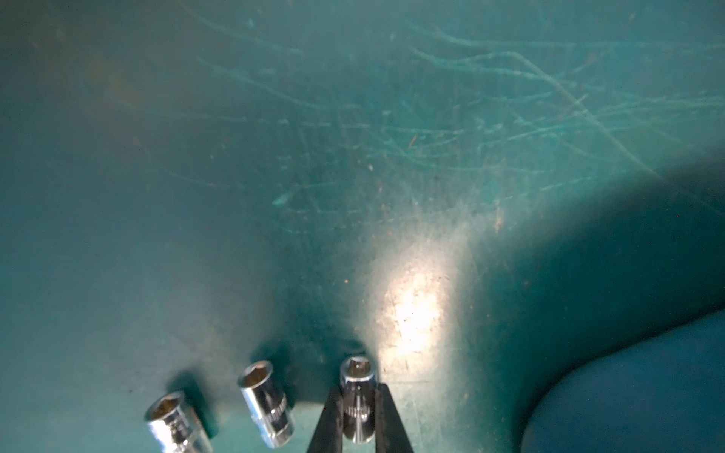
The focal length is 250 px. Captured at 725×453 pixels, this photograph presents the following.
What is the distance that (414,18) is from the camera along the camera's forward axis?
0.065m

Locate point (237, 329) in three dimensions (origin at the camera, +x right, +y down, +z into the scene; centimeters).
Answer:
(-4.0, 2.9, 8.3)

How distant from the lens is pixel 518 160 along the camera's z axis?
3.08 inches

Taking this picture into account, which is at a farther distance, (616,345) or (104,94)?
(616,345)

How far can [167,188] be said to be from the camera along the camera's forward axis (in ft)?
0.226

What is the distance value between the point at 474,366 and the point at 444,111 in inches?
3.48

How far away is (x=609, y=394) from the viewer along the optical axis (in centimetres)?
9.1

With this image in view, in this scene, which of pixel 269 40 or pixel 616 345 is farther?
pixel 616 345

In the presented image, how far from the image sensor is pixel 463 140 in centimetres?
7.5

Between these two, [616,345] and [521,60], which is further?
[616,345]

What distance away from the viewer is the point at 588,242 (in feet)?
0.294

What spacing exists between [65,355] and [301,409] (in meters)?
0.077

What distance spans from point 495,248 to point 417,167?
0.038 m

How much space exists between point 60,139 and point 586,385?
0.599 feet

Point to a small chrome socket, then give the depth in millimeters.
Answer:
(357,373), 87 millimeters

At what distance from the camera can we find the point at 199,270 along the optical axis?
0.076 meters

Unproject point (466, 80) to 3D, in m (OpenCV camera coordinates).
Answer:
(0.030, -0.040, 0.070)

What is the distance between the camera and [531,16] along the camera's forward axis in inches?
2.65
